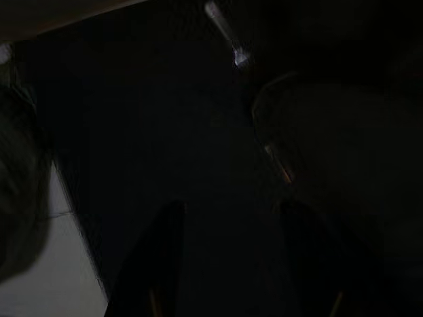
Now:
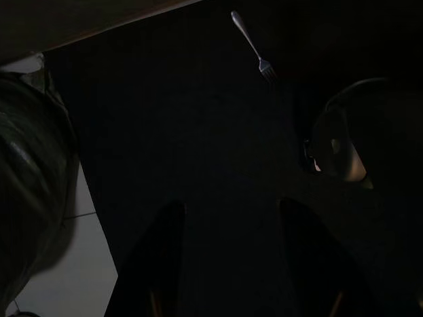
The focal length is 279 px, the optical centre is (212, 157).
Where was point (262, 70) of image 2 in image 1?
[238, 63]
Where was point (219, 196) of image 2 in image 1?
[198, 191]
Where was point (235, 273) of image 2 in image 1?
[217, 269]
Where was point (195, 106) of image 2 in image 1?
[172, 100]
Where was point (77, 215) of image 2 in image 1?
[51, 216]
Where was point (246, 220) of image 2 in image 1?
[225, 214]
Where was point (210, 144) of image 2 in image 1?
[188, 139]
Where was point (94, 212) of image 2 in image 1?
[70, 212]
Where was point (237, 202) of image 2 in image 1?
[216, 197]
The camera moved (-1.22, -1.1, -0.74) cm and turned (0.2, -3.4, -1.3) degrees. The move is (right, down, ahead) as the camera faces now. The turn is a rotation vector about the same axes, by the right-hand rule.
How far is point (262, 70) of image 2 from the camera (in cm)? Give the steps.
Same point in image 1: (238, 63)
Lens distortion: small
Without the rotation = (238, 63) rotated by (-0.2, 3.4, 1.3) degrees = (257, 64)
Shift in y = 64 - 70 = -6 px, too small to triangulate
Depth by eye ≈ 59.8 cm
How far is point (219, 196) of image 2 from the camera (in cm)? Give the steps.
Same point in image 1: (198, 191)
Lens distortion: small
Without the rotation = (198, 191) rotated by (-0.2, 3.4, 1.3) degrees = (214, 192)
Shift in x = 214 - 219 = -5 px, too small to triangulate
Depth by eye ≈ 67.8 cm
